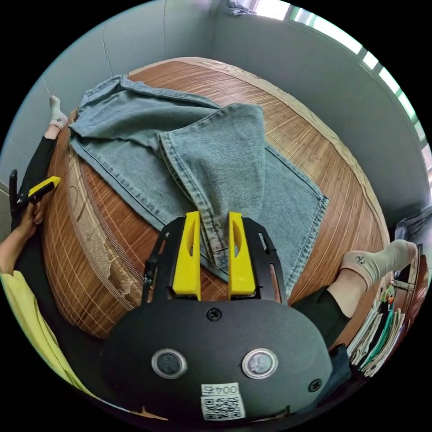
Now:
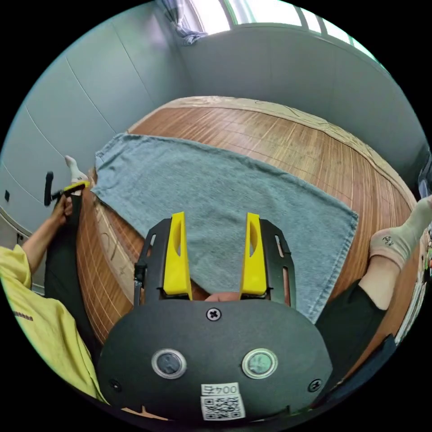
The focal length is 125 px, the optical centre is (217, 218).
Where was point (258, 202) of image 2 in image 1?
[264, 187]
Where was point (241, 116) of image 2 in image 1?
[261, 97]
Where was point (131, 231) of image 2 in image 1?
[106, 188]
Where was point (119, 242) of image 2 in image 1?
[88, 200]
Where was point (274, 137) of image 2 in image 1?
[289, 131]
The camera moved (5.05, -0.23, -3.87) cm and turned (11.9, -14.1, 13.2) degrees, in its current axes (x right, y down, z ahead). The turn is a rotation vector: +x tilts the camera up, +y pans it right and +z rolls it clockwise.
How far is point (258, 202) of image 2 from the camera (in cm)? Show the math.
Same point in image 1: (264, 187)
Lens distortion: small
Corrected for the turn = (264, 187) rotated by (-11.9, 14.1, -13.2) degrees = (294, 197)
Parallax in x = 294 - 258 = 36 px
Pixels from centre = 294 - 217 = 77 px
Depth = (focal length * move right - pixels from centre * move ahead) / parallax = (125 * 5.05 - 77 * (-3.87)) / 36 = (631.25 - (-297.99)) / 36 = 929.24 / 36 = 25.8 cm
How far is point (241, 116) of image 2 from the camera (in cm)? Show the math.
Same point in image 1: (261, 97)
Lens distortion: too large to triangulate
Estimated depth ≈ 41.2 cm
